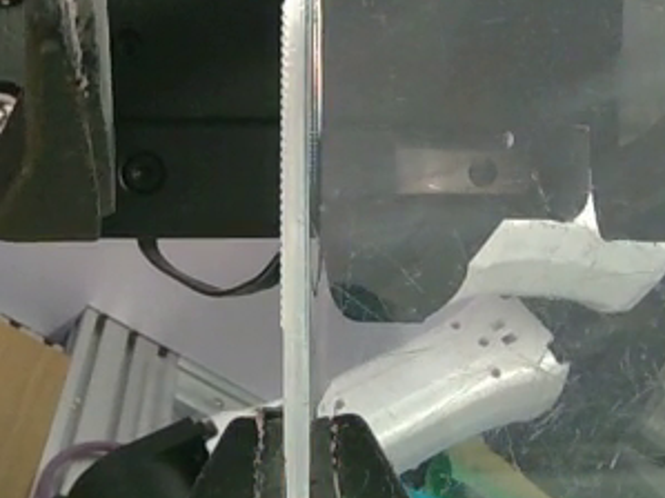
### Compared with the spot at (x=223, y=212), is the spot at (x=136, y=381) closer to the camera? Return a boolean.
False

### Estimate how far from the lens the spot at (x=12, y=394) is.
59.8 centimeters

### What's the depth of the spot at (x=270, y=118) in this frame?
15.9 centimeters

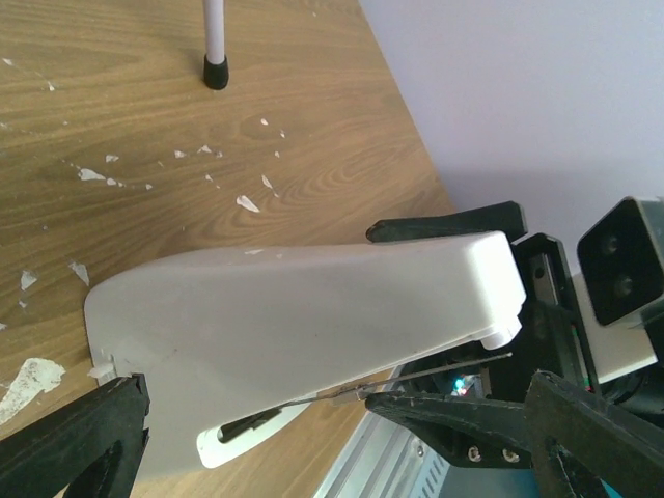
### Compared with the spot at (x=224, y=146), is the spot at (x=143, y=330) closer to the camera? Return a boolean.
True

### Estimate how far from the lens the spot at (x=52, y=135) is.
22.6 centimeters

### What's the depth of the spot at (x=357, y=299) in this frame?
13.0 centimeters

